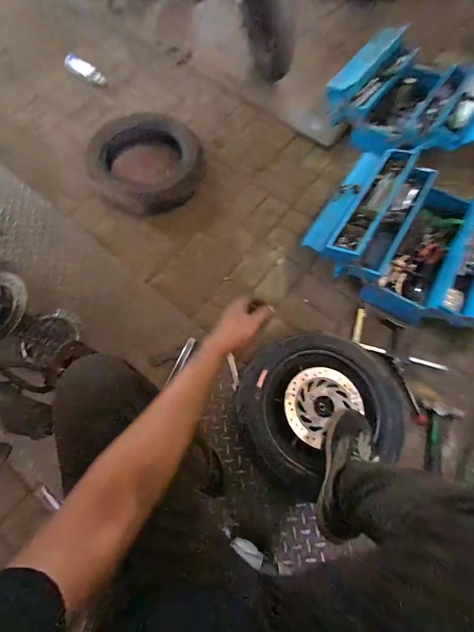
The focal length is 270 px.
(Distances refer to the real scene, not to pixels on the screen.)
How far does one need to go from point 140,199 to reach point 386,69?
1.16m

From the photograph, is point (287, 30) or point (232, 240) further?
point (287, 30)

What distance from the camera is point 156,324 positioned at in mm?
996

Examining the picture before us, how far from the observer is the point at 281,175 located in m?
1.13

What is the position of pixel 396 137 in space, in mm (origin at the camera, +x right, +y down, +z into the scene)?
(604, -676, 1036)

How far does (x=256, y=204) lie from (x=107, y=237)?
0.58 m

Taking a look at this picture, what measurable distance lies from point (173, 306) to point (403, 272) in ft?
2.63

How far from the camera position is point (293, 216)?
1047 mm

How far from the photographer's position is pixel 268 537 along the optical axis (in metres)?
0.69

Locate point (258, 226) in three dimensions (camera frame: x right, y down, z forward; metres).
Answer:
(0.083, -0.338, 1.029)

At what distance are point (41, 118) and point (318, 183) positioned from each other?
176.1cm

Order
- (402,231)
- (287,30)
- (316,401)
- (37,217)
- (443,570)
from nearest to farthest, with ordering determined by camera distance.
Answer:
(443,570) → (316,401) → (402,231) → (37,217) → (287,30)

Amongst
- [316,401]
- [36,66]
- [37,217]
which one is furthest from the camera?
[36,66]

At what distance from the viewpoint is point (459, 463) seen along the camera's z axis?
742 mm

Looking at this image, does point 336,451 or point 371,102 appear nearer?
point 336,451

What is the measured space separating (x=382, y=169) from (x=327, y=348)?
692 millimetres

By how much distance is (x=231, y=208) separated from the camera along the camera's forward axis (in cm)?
103.2

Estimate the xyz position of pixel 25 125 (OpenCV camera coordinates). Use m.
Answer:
(-1.266, -1.143, 1.637)

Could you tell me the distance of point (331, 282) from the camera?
3.087 feet

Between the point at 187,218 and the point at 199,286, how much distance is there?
258mm

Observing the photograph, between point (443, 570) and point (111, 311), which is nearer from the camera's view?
point (443, 570)

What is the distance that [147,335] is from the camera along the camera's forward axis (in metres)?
0.99

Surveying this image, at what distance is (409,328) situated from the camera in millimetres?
864
